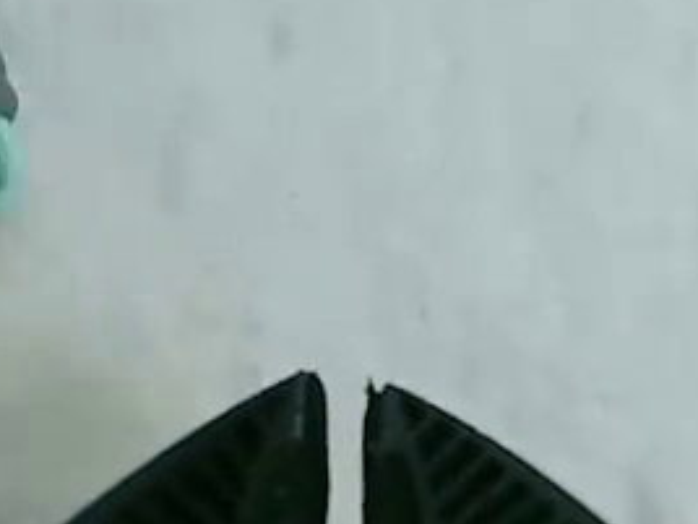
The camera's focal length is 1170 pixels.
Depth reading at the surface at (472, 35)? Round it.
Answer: Roughly 8 inches.
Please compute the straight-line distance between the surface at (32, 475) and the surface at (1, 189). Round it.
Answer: The distance is about 2 inches.
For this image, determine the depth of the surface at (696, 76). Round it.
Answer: The depth is 8 inches.
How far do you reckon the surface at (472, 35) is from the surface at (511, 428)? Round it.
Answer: They're about 3 inches apart.
